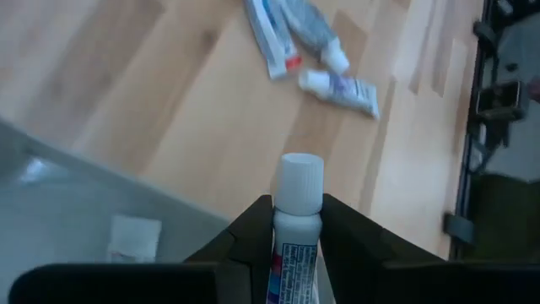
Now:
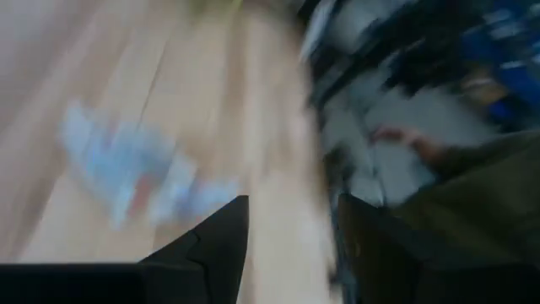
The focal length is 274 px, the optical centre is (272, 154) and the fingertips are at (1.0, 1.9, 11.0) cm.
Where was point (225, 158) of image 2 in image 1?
[374, 63]
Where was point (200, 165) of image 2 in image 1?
[349, 63]
